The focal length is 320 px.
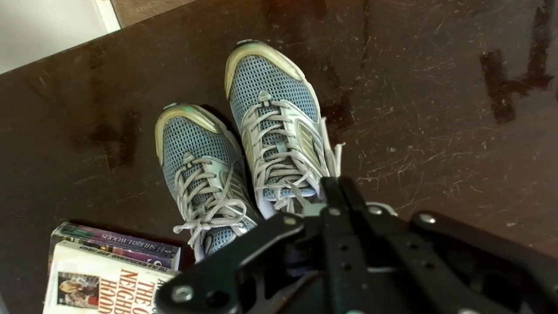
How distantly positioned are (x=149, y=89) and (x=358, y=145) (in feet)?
0.949

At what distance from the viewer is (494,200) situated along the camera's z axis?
41.4 cm

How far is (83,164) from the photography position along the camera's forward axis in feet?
1.494

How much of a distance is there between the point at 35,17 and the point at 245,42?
2.603 feet

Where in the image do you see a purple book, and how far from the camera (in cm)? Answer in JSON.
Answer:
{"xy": [127, 245], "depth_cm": 44.5}

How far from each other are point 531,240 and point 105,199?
58.4 cm

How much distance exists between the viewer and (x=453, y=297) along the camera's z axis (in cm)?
7.4

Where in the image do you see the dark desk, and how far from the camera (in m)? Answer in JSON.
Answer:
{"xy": [436, 144], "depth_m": 0.409}

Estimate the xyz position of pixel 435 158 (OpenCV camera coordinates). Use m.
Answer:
(0.198, -0.002, 0.411)

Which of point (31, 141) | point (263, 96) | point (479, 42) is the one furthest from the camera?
point (31, 141)

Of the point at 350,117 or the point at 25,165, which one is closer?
the point at 350,117

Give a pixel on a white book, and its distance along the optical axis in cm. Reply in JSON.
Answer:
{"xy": [102, 279], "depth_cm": 43.0}

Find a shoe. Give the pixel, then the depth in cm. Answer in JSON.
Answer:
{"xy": [192, 144], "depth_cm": 37.6}

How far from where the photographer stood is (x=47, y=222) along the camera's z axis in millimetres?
473

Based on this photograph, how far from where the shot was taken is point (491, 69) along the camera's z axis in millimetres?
391

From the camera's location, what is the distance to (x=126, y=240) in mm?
450

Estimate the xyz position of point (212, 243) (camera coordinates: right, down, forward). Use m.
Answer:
(-0.074, 0.089, 0.340)

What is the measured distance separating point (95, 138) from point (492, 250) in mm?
480

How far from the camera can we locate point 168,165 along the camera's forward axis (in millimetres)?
387

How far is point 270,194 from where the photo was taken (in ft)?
1.072

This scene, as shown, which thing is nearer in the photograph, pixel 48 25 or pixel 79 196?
pixel 79 196
